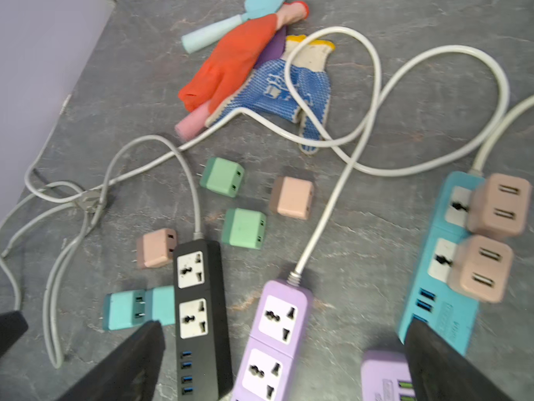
(1) With only rightward moves allowed in the camera's view, which of the green plug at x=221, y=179 or the teal power strip at x=436, y=305 should be moved to close the gap between them?
Solution: the green plug
(2) If the teal power strip at x=436, y=305 were nudged slightly to the right in the image, would the gap between it and the green plug in the photo shrink?
Solution: no
(3) Scanning this photo from bottom to top, which do you reach first, the purple socket strip at x=280, y=320 or the green plug?
Solution: the purple socket strip
(4) Moving the teal power strip at x=436, y=305 and the green plug only sideways so that one eclipses the other as seen from the camera, which does the eclipsing, the green plug or the teal power strip at x=436, y=305?
Solution: the teal power strip
(5) If a depth cutoff kept only the closer of the green plug and the teal power strip at x=436, y=305, would the green plug be kept?
Solution: no
